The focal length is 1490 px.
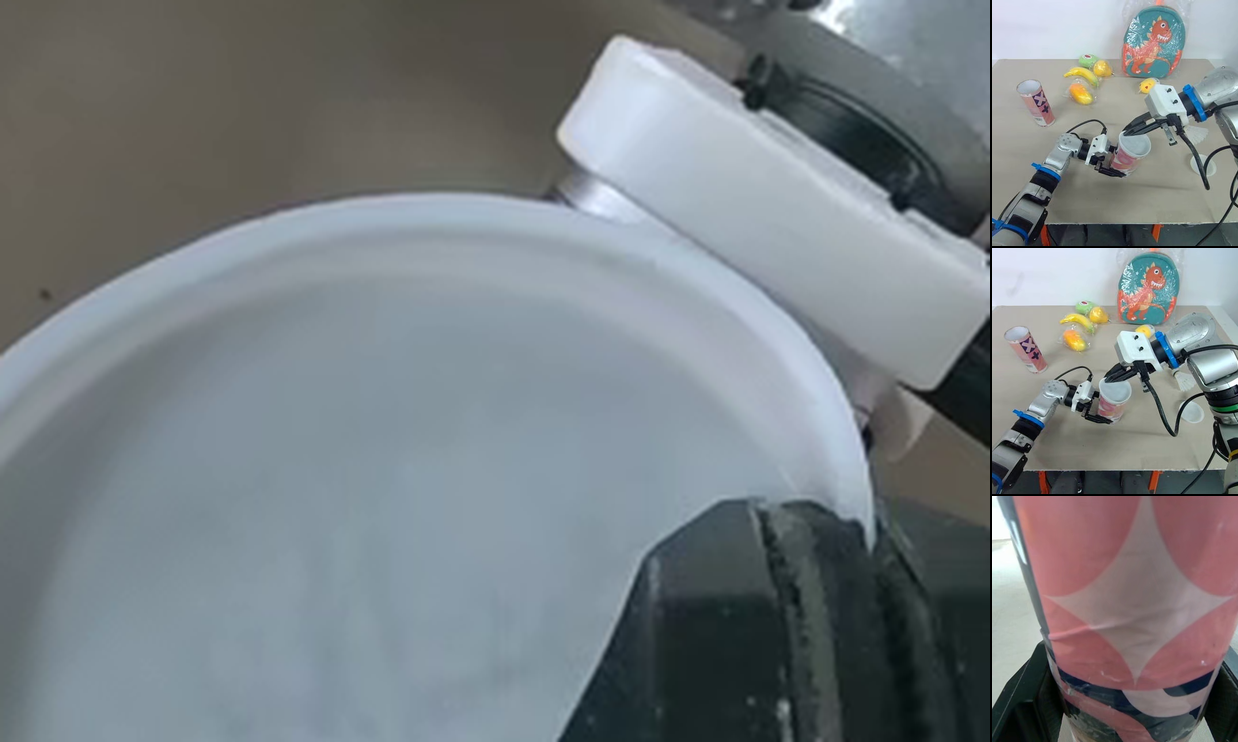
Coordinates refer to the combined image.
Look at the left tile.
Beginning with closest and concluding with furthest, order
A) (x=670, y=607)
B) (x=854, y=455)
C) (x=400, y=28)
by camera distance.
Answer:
1. (x=670, y=607)
2. (x=854, y=455)
3. (x=400, y=28)

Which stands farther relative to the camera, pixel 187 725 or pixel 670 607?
pixel 187 725

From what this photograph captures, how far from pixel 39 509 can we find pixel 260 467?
0.049ft

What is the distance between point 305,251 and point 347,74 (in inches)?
6.82

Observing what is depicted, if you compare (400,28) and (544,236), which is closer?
(544,236)

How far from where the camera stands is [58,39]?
26.9 centimetres

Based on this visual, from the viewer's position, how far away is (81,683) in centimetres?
10.6

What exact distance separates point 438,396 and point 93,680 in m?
0.031

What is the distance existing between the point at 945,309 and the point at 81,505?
105mm

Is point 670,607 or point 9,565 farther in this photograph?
point 9,565

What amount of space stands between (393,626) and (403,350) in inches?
0.80

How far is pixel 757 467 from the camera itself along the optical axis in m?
0.109

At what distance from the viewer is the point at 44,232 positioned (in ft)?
0.834

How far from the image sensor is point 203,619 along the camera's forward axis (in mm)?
109

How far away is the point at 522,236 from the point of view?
0.109 m

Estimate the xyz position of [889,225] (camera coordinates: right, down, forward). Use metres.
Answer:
(0.047, -0.017, 0.172)

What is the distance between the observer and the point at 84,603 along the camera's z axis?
0.353 feet

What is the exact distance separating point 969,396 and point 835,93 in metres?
0.045

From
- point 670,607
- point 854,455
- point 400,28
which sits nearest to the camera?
point 670,607

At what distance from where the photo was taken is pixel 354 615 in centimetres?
11.1

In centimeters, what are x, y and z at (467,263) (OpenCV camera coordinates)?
(-0.2, -0.8, 11.0)

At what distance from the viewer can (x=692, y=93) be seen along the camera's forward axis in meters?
0.174

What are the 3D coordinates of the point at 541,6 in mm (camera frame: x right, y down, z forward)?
(9, -70, 289)
